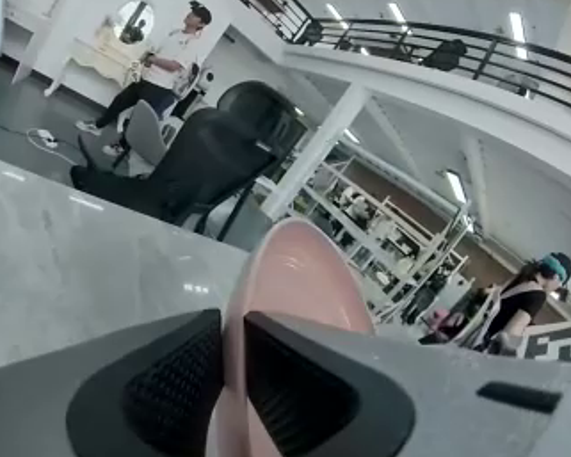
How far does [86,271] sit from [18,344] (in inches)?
6.18

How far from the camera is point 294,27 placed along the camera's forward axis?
14.969 ft

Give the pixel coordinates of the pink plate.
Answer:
(306, 280)

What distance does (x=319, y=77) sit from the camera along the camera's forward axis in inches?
162.29

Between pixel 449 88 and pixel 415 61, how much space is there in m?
0.959

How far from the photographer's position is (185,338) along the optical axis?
0.083m

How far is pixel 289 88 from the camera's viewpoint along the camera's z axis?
16.709 ft

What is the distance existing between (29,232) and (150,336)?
39.7cm

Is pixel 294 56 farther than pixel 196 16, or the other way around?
pixel 294 56

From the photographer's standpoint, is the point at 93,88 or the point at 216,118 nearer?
the point at 216,118

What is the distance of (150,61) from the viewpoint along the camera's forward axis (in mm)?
1803

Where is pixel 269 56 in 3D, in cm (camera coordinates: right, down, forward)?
(-21.0, -329.7, 449.5)

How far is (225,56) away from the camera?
4189 mm

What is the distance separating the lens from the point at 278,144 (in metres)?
0.886

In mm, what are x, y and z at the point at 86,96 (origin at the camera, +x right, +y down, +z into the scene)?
(-2325, -1512, 2357)

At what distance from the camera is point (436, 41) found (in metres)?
3.034

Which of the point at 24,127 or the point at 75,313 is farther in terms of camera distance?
the point at 24,127

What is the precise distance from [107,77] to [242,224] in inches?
92.44
